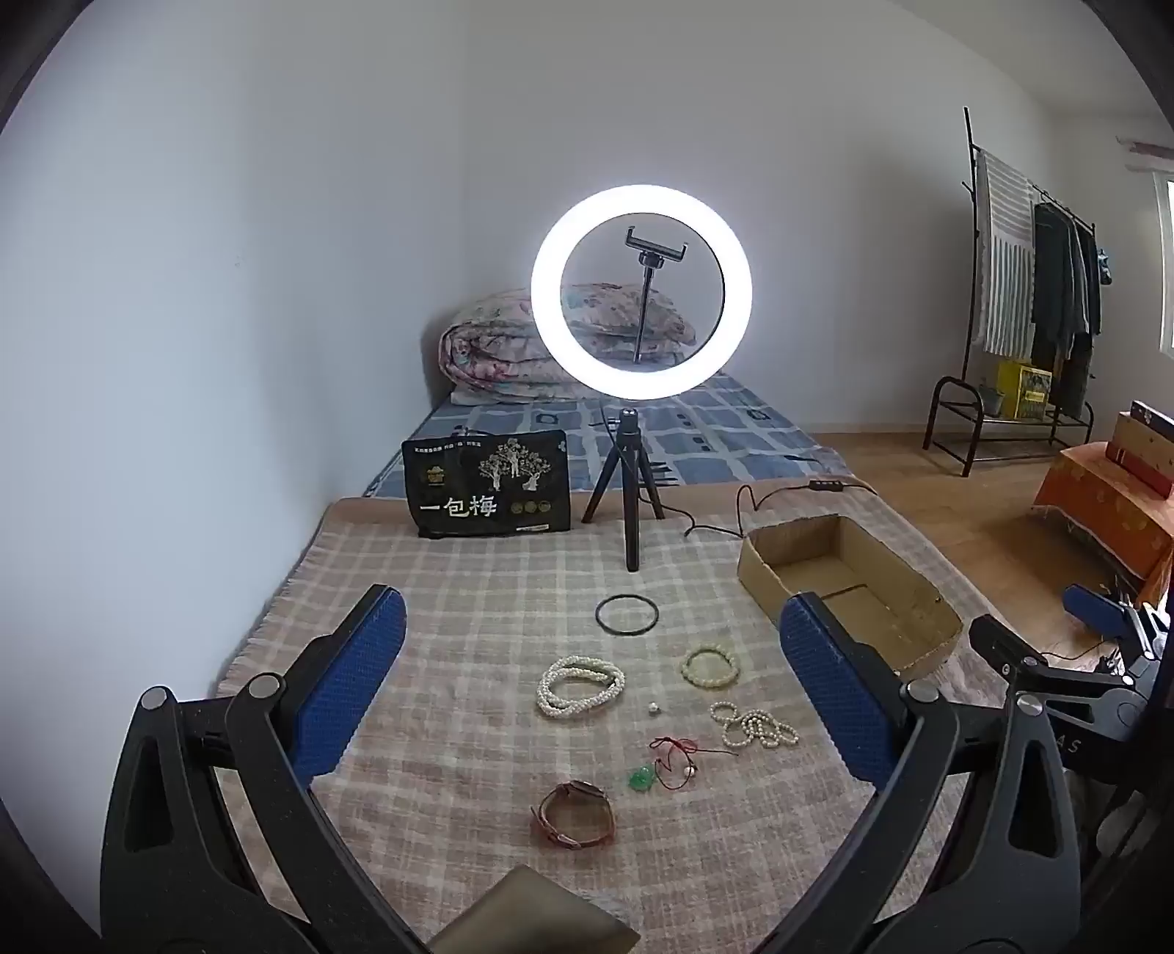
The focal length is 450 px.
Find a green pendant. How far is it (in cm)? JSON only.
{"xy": [642, 780], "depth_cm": 29.8}
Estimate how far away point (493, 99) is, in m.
1.31
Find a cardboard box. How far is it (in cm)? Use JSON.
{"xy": [878, 597], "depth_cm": 46.7}
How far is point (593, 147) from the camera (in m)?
1.43
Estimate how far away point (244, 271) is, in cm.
41.6
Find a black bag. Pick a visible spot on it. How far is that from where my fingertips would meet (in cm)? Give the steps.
Where the fingertips would meet: pixel (587, 581), depth ≈ 13.1 cm
Black bag: pixel (470, 485), depth ≈ 62.0 cm
Forward = object depth - fingertip depth = 62.0 - 13.1 = 48.9 cm
Right of the fingertips ≈ -16.4 cm
Down from the fingertips ≈ -0.4 cm
Straight-line distance = √(forward² + right² + down²) = √(48.9² + (-16.4)² + (-0.4)²) = 51.6 cm
